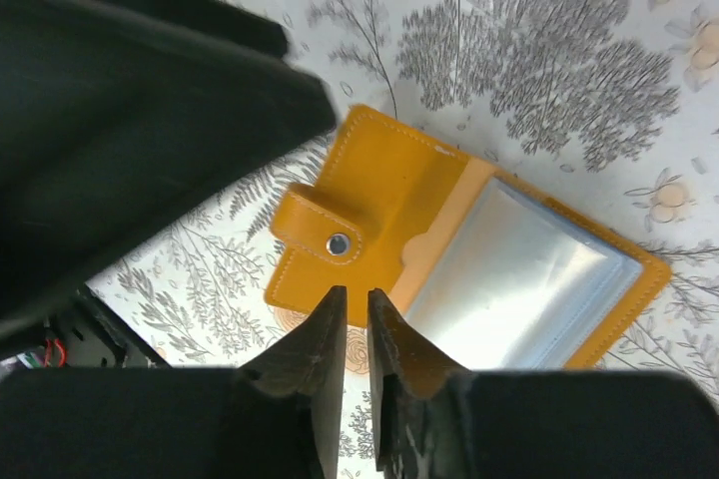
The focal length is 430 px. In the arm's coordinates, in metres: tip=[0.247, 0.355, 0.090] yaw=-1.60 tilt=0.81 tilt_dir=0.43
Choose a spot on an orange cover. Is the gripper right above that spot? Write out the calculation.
Orange cover: at (390, 197)
Where the gripper would land: (418, 259)
Error right in the image ≈ -0.007 m
Error up in the image ≈ 0.031 m
Image right, in the arm's axes = (cos(yaw), sin(yaw)) = (cos(-1.60), sin(-1.60)) = (-0.029, -1.000)
Image up, in the arm's axes = (-sin(yaw), cos(yaw)) = (1.000, -0.029)
Move = error right · image right + error up · image up = -0.007 · (-0.029, -1.000) + 0.031 · (1.000, -0.029) = (0.031, 0.006) m
Goal = tip + move = (0.247, 0.355) + (0.031, 0.006) = (0.278, 0.361) m
Distance to move = √(0.031² + 0.006²) = 0.032 m
Lined up (within 0.02 m)? 0.032 ≥ 0.02, so no
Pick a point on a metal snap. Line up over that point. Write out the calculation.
Metal snap: at (338, 244)
Where the gripper would land: (418, 259)
Error right in the image ≈ -0.020 m
Error up in the image ≈ 0.012 m
Image right, in the arm's axes = (cos(yaw), sin(yaw)) = (cos(-1.60), sin(-1.60)) = (-0.029, -1.000)
Image up, in the arm's axes = (-sin(yaw), cos(yaw)) = (1.000, -0.029)
Move = error right · image right + error up · image up = -0.020 · (-0.029, -1.000) + 0.012 · (1.000, -0.029) = (0.013, 0.020) m
Goal = tip + move = (0.247, 0.355) + (0.013, 0.020) = (0.260, 0.375) m
Distance to move = √(0.013² + 0.020²) = 0.024 m
Already lined up (within 0.02 m)? 0.024 ≥ 0.02, so no
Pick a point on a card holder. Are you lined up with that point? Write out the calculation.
Card holder: at (367, 227)
Where the gripper would land: (418, 259)
Error right in the image ≈ -0.017 m
Error up in the image ≈ 0.018 m
Image right, in the arm's axes = (cos(yaw), sin(yaw)) = (cos(-1.60), sin(-1.60)) = (-0.029, -1.000)
Image up, in the arm's axes = (-sin(yaw), cos(yaw)) = (1.000, -0.029)
Move = error right · image right + error up · image up = -0.017 · (-0.029, -1.000) + 0.018 · (1.000, -0.029) = (0.018, 0.016) m
Goal = tip + move = (0.247, 0.355) + (0.018, 0.016) = (0.265, 0.371) m
Distance to move = √(0.018² + 0.016²) = 0.024 m
Lined up (within 0.02 m)? 0.024 ≥ 0.02, so no
